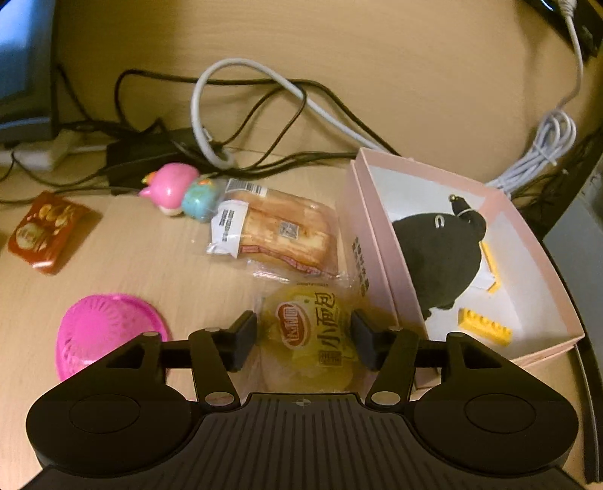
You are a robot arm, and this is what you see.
Which one's further back, the yellow packaged bun at (307, 336) or point (483, 308)?
Answer: Point (483, 308)
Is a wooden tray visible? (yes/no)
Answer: No
What depth does the camera see point (389, 321) at?
Answer: 14.5 centimeters
Which is closer to the camera if you compare point (150, 300) and point (360, 216)?
Answer: Point (150, 300)
is the camera less than 33 centimeters away from the pink box at (377, 241)
(yes/no)
Answer: Yes
Which object, point (67, 166) or the pink basket, has more distance to the camera?
Answer: Point (67, 166)
Which is more close to camera, the black plush toy or point (68, 342)?
Answer: Point (68, 342)
